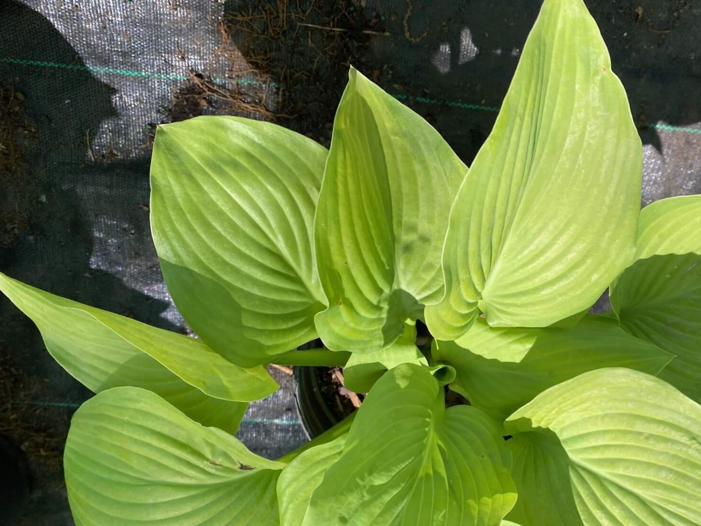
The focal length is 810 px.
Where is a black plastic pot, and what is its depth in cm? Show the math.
Pixel: (313, 398)
Edges: (302, 345), (319, 434)
Size in the image = sqrt((319 - 302)^2 + (434 - 345)^2) = 91 px
Real size ≈ 7.6 cm
Depth = focal length * real size / size in the image = 810 * 7.6 / 91 = 67.6 cm
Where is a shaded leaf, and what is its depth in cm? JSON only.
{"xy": [546, 184], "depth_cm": 49.4}
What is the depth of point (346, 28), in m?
0.764
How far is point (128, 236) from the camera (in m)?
0.795
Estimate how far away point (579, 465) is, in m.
0.534
